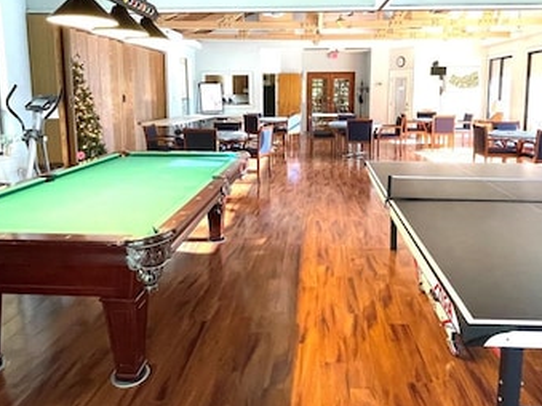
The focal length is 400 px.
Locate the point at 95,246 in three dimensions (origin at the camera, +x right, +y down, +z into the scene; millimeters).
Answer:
(-713, 160, 1731)

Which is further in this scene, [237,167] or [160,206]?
[237,167]

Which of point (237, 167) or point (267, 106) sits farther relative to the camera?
point (267, 106)

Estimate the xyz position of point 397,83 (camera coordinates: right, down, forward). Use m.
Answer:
(3.86, -3.68, 11.73)

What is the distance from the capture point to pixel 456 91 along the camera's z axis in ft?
38.0

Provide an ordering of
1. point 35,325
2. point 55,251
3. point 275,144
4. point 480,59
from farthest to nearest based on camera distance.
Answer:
point 480,59, point 275,144, point 35,325, point 55,251

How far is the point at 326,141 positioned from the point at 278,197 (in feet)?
18.4

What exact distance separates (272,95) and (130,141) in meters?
5.72

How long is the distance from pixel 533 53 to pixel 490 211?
28.8 ft

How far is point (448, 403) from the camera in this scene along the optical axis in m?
2.00

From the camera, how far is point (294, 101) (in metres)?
12.6

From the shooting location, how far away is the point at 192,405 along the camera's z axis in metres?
2.05

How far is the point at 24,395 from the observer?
214 cm

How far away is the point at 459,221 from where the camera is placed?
2.02 metres

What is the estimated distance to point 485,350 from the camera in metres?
2.42

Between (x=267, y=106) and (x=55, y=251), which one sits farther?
(x=267, y=106)

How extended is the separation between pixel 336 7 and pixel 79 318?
438 centimetres

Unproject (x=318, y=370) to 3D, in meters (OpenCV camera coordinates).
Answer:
(0.26, 0.84, 2.24)

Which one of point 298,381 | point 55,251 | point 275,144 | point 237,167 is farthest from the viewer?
point 275,144

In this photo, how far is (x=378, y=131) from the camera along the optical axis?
8.36m

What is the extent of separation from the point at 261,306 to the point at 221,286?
0.42m

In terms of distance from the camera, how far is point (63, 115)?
5213 millimetres

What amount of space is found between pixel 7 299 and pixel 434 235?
291 centimetres
